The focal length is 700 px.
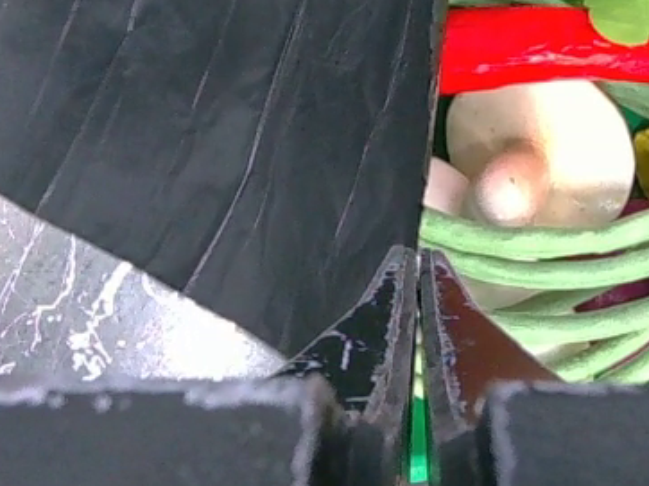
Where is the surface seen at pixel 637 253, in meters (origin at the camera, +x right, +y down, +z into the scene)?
(0.107, 0.004, 0.229)

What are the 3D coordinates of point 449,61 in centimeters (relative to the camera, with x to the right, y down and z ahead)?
(4.5, -6.6, 24.7)

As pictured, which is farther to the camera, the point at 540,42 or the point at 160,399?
the point at 540,42

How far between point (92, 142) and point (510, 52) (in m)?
0.179

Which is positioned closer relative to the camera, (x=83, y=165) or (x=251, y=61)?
(x=251, y=61)

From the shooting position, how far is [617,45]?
0.755 feet

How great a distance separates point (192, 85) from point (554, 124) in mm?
149

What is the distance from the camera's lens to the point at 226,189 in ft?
0.989

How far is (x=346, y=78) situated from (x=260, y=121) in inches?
1.76

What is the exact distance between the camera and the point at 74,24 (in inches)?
11.86

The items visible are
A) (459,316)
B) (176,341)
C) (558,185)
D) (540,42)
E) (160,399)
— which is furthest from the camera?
(176,341)

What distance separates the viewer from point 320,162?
0.905 ft

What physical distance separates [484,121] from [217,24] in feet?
0.383

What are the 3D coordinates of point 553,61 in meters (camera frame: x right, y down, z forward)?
(0.081, -0.064, 0.237)

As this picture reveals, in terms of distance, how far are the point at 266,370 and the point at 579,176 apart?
0.167 metres

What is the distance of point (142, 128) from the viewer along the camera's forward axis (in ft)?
1.003

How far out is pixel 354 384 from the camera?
8.1cm

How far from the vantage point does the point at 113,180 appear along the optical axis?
12.28 inches

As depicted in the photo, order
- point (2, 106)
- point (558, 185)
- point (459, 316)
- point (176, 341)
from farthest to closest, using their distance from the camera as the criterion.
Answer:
point (176, 341)
point (2, 106)
point (558, 185)
point (459, 316)

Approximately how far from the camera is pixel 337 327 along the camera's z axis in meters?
0.101

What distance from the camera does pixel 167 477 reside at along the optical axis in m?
0.034

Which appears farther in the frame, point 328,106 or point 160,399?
point 328,106

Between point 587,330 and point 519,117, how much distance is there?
0.088 m
